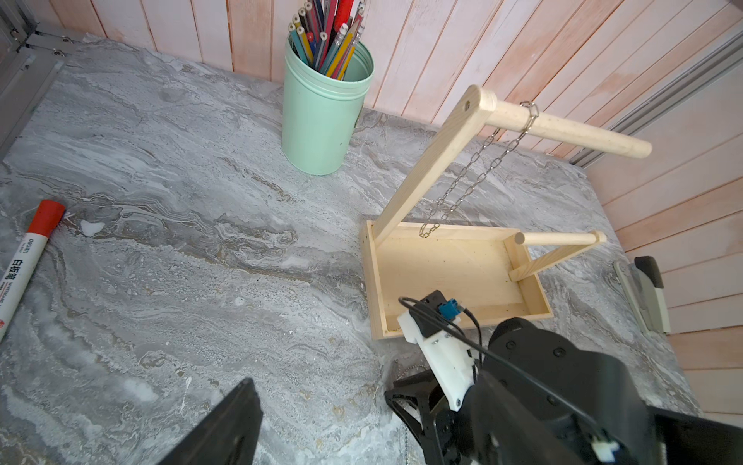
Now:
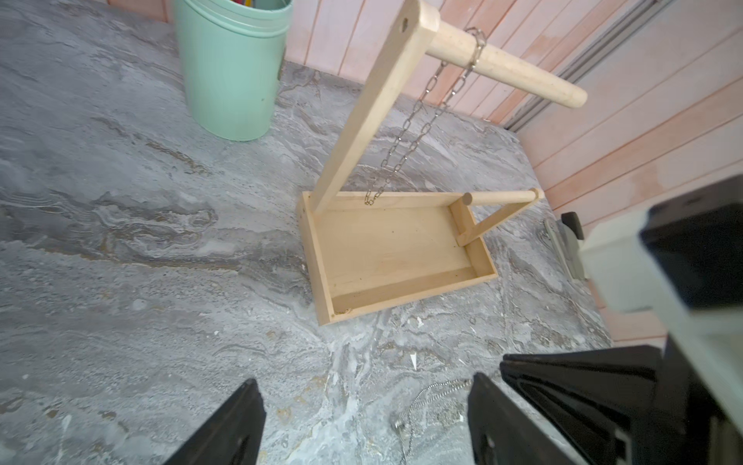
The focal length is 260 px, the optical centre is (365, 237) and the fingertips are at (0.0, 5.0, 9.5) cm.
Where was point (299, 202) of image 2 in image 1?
[362, 228]
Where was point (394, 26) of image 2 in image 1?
[458, 105]
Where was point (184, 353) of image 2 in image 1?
[267, 345]
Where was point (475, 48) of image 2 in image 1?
[528, 118]
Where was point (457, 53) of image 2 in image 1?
[512, 123]
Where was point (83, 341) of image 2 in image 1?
[202, 323]
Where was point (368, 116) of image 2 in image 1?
[432, 167]
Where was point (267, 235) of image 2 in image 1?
[334, 255]
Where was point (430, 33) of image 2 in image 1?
[488, 112]
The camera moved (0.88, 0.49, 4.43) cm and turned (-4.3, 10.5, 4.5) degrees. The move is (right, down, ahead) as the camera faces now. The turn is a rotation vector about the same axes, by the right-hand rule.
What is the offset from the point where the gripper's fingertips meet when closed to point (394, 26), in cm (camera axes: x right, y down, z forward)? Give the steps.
In image 1: (458, 105)
Lens distortion: small
With the camera's turn undone = (458, 105) rotated by (4.3, -10.5, -4.5) degrees = (399, 81)
Shift in y = 81 - 26 = 55 px
Pixels from centre = 81 - 237 = -156 px
Depth = (focal length * move down - pixels from centre * move ahead) / shift = (260 * 0.49 - (-156) * 4.43) / 55 = (127.4 - (-691.08)) / 55 = 818.48 / 55 = 14.9 cm
Right of the camera ≈ 1.7 cm
Down from the camera ≈ -11.3 cm
From the fingertips = (right, down, depth) - fingertips = (1.7, -11.3, 14.9) - (0.0, 5.0, 9.5) = (1.7, -16.3, 5.4) cm
Is that point where the fingertips would close? no
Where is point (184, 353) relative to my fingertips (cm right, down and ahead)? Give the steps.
In image 1: (267, 345)
Lens distortion: small
With the camera's turn undone = (267, 345) rotated by (4.3, -10.5, -4.5) degrees = (221, 341)
Shift in x = 221 - 184 = 37 px
Pixels from centre = 221 - 365 = -144 px
Depth = (focal length * move right - pixels from centre * move ahead) / shift = (260 * 0.88 - (-144) * 4.43) / 37 = (228.8 - (-637.92)) / 37 = 866.72 / 37 = 23.4 cm
Right of the camera ≈ -16.2 cm
Down from the camera ≈ 9.7 cm
From the fingertips = (right, down, depth) - fingertips = (-16.2, 9.7, 23.4) - (0.0, 5.0, 9.5) = (-16.2, 4.7, 13.9) cm
Is that point where the fingertips would close? no
